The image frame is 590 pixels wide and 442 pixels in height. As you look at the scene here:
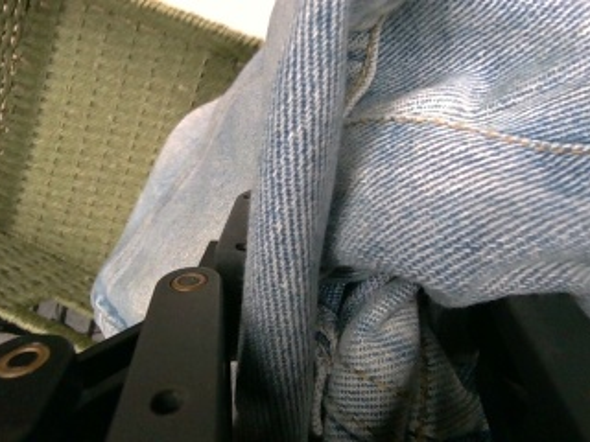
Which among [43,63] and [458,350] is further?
[43,63]

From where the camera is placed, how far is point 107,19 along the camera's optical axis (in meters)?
0.378

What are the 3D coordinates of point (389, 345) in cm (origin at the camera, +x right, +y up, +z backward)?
(1.7, -2.3, -7.3)

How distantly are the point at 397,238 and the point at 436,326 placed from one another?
25 millimetres

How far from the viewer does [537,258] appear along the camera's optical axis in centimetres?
6.3

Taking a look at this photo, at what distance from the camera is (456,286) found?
6.6cm

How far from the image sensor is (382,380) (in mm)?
72

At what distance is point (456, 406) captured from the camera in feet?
0.249

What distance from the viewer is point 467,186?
6.2 centimetres

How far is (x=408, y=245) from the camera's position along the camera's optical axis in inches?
2.57

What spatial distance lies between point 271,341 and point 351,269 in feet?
0.066

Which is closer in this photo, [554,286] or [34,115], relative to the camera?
[554,286]

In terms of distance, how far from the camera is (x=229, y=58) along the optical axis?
362 millimetres

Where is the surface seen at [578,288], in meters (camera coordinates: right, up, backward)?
(0.049, -0.012, -0.067)

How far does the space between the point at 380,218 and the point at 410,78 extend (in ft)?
0.087

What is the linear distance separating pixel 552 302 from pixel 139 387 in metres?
0.065

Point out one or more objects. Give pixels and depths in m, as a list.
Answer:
- denim (472, 157): 0.063 m
